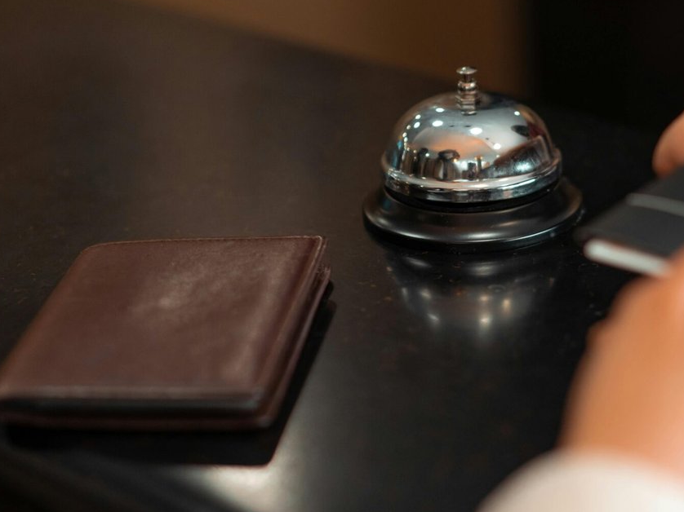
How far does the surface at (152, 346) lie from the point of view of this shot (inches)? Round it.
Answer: 23
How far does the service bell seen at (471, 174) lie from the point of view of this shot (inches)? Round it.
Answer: 26
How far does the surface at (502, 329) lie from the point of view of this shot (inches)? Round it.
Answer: 25
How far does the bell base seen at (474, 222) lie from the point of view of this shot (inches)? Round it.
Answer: 27
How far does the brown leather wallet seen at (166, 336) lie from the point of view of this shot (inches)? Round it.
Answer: 23
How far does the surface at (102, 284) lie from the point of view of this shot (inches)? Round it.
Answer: 24
